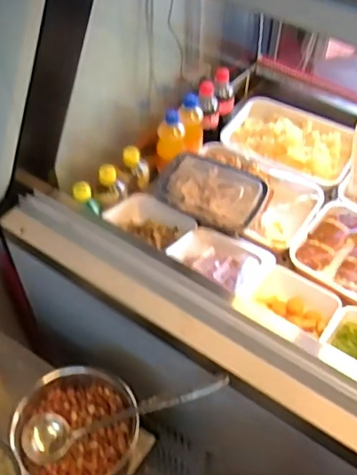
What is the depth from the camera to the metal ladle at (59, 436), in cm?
68.7
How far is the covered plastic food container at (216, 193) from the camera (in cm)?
107.1
